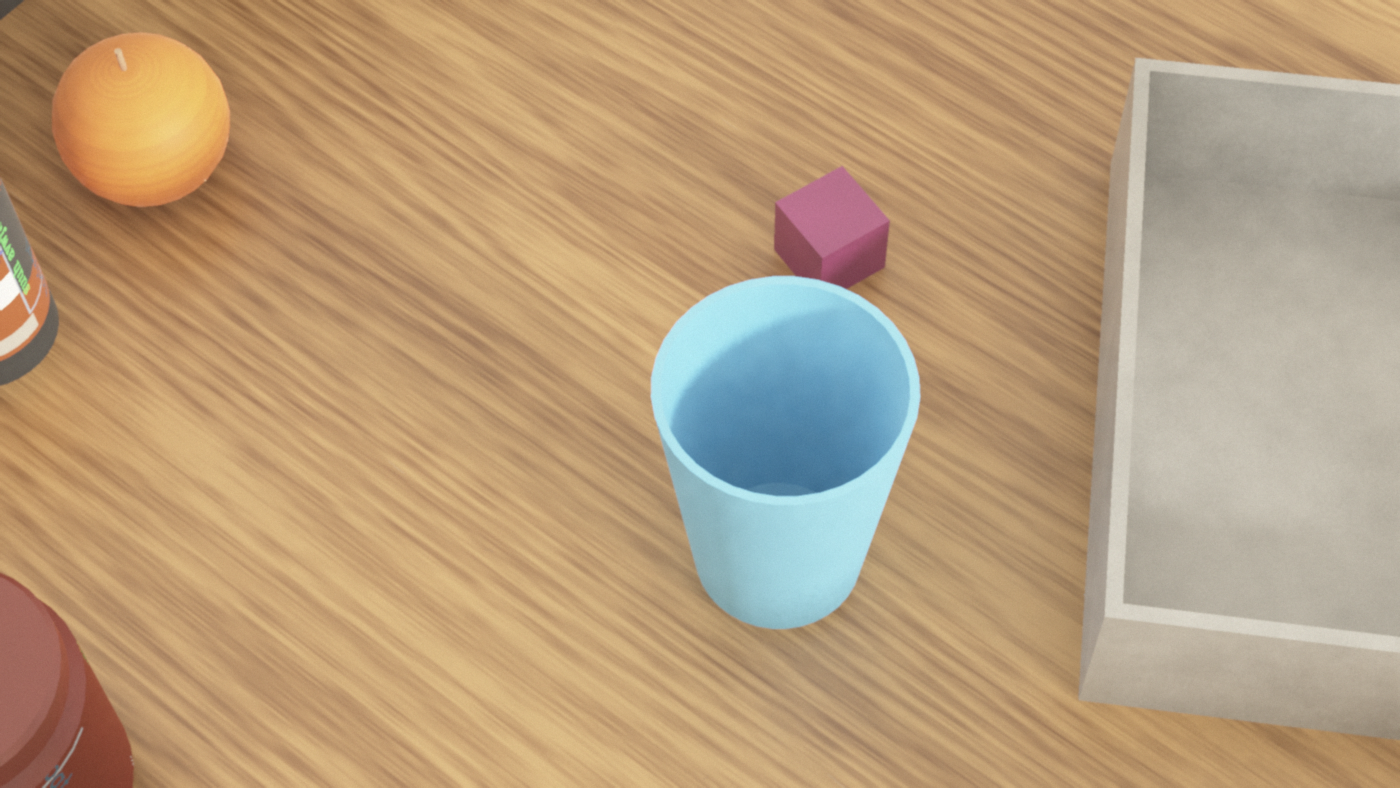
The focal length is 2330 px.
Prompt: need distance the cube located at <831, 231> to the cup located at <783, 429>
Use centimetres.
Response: 9.0

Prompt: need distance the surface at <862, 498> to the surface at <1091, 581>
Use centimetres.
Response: 11.7

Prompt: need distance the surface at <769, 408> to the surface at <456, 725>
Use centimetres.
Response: 15.2

